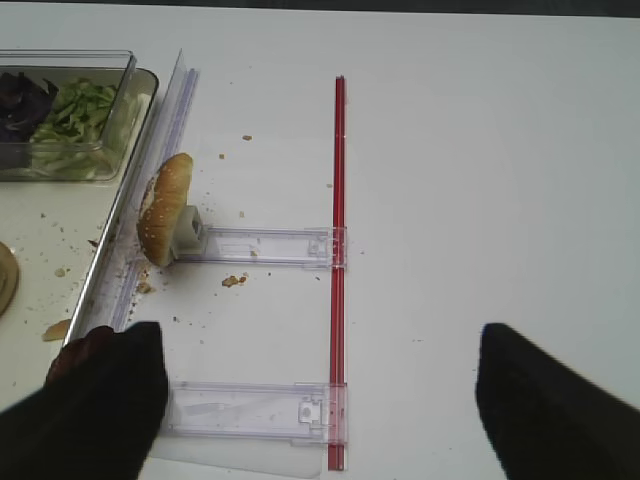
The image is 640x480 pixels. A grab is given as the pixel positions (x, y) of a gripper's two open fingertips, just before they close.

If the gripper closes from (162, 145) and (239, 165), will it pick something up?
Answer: No

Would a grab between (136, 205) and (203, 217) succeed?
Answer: Yes

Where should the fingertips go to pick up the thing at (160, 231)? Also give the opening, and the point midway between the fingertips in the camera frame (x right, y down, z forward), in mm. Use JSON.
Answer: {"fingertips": [[133, 204], [206, 219]], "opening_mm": 57, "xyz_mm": [-113, -10, 360]}

